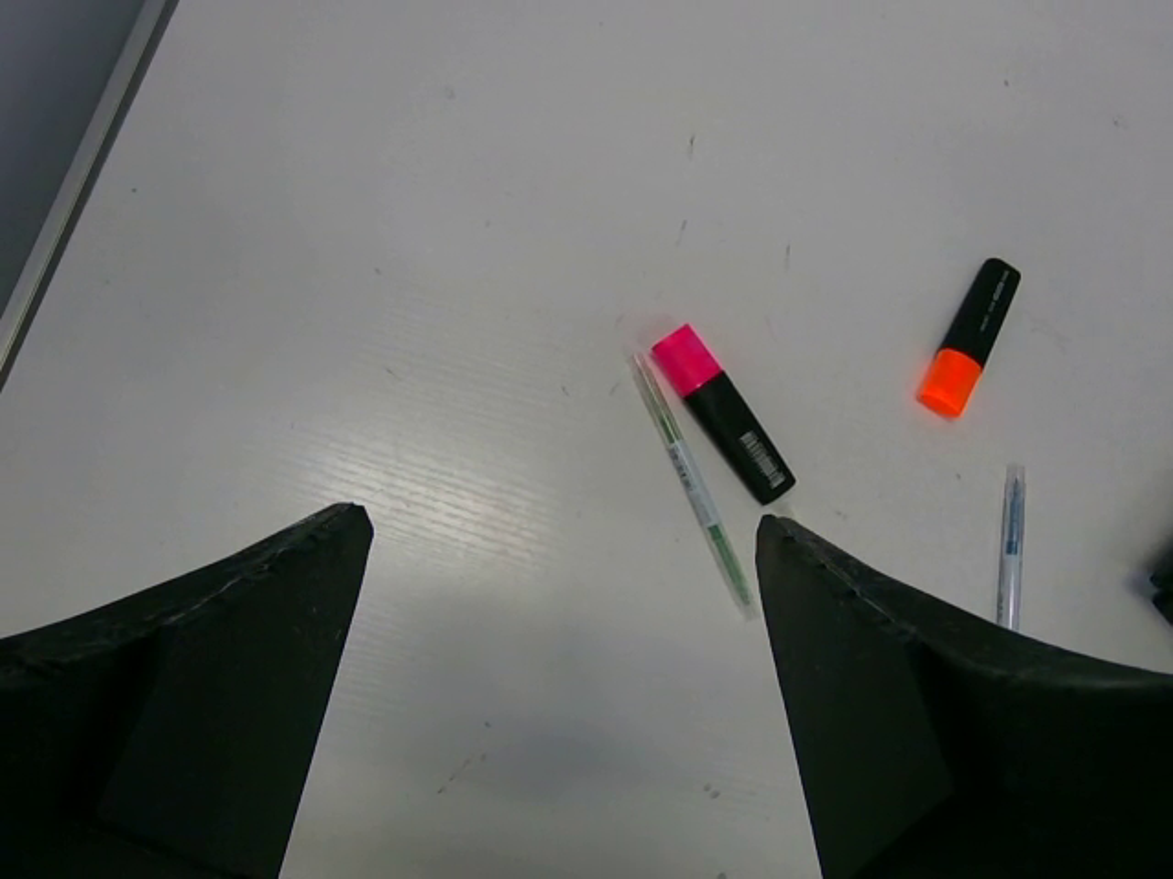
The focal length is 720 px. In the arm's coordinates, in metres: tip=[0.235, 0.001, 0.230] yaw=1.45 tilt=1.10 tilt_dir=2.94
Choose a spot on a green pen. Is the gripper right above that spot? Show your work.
Green pen: at (646, 379)
Where the gripper would land: (504, 570)
Offset right in the picture ≈ 0.072 m
Offset up in the picture ≈ 0.102 m
Picture right, in the arm's axes = (cos(yaw), sin(yaw)) = (cos(1.45), sin(1.45)) = (0.121, 0.993)
Picture up, in the arm's axes = (-sin(yaw), cos(yaw)) = (-0.993, 0.121)
Move = offset right × picture right + offset up × picture up = 0.072 × (0.121, 0.993) + 0.102 × (-0.993, 0.121) = (-0.093, 0.084) m
Goal = tip + move = (0.235, 0.001) + (-0.093, 0.084) = (0.142, 0.085) m
Distance to move = √((-0.093)² + 0.084²) = 0.125 m
Lined up (within 0.02 m)? 0.125 ≥ 0.02, so no
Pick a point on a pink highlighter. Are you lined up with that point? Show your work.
Pink highlighter: at (690, 367)
Where the gripper would land: (504, 570)
Offset right in the picture ≈ 0.093 m
Offset up in the picture ≈ 0.106 m
Picture right, in the arm's axes = (cos(yaw), sin(yaw)) = (cos(1.45), sin(1.45)) = (0.121, 0.993)
Picture up, in the arm's axes = (-sin(yaw), cos(yaw)) = (-0.993, 0.121)
Move = offset right × picture right + offset up × picture up = 0.093 × (0.121, 0.993) + 0.106 × (-0.993, 0.121) = (-0.094, 0.105) m
Goal = tip + move = (0.235, 0.001) + (-0.094, 0.105) = (0.141, 0.106) m
Distance to move = √((-0.094)² + 0.105²) = 0.141 m
Lined up (within 0.02 m)? 0.141 ≥ 0.02, so no
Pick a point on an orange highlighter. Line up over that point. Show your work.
Orange highlighter: at (972, 337)
Where the gripper would land: (504, 570)
Offset right in the picture ≈ 0.261 m
Offset up in the picture ≈ 0.134 m
Picture right, in the arm's axes = (cos(yaw), sin(yaw)) = (cos(1.45), sin(1.45)) = (0.121, 0.993)
Picture up, in the arm's axes = (-sin(yaw), cos(yaw)) = (-0.993, 0.121)
Move = offset right × picture right + offset up × picture up = 0.261 × (0.121, 0.993) + 0.134 × (-0.993, 0.121) = (-0.101, 0.275) m
Goal = tip + move = (0.235, 0.001) + (-0.101, 0.275) = (0.134, 0.276) m
Distance to move = √((-0.101)² + 0.275²) = 0.293 m
Lined up already (within 0.02 m)? 0.293 ≥ 0.02, so no
